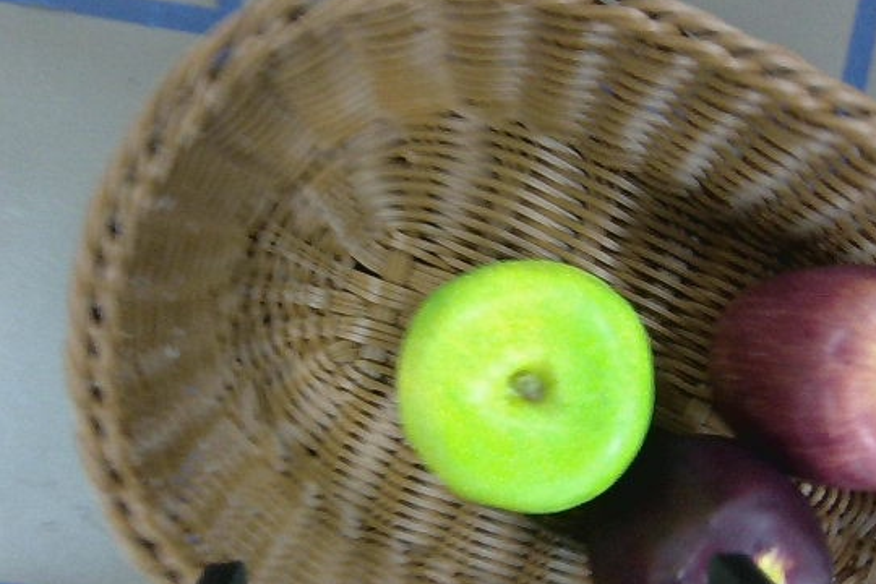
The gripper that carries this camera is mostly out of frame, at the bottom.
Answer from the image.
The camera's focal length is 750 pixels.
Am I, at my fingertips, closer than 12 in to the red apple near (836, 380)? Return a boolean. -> true
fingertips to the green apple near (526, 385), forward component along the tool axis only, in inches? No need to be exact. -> 3 in
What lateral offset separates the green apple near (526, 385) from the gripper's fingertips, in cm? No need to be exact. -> right by 2 cm
